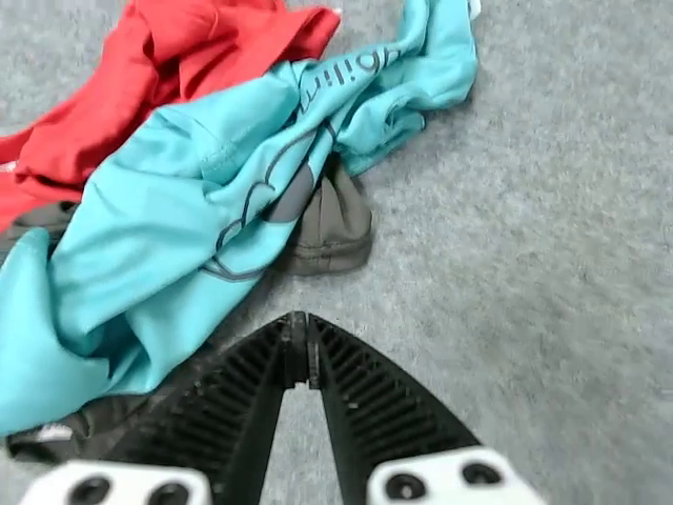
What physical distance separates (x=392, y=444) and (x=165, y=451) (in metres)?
0.039

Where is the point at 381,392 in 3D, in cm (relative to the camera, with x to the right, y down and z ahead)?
(1.2, 3.0, 9.8)

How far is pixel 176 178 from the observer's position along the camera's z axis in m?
0.241

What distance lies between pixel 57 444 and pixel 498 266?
0.253 m

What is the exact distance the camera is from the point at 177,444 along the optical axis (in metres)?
0.084

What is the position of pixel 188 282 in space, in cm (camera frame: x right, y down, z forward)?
(-6.7, 1.8, 23.8)

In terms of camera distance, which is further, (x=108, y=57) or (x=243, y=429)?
(x=108, y=57)

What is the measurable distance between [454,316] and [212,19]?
0.220 metres

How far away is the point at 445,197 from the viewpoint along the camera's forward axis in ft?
0.944

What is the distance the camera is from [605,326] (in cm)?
26.8

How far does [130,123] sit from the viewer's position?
10.80 inches

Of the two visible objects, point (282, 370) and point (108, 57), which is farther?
point (108, 57)

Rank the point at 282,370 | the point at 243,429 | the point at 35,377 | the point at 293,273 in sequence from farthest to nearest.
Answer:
the point at 293,273
the point at 35,377
the point at 282,370
the point at 243,429

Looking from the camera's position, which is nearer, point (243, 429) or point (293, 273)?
point (243, 429)

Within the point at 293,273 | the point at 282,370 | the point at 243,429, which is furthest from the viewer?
the point at 293,273

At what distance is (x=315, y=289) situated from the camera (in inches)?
10.81

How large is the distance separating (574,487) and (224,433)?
0.779 ft

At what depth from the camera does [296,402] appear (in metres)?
0.260

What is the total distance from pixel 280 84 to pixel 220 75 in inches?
1.54

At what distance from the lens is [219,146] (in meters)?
0.252

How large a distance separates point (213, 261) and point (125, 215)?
0.046 meters

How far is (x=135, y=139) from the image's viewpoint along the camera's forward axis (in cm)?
25.7

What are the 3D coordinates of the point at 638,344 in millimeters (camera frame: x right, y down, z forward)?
(174, 54, 266)
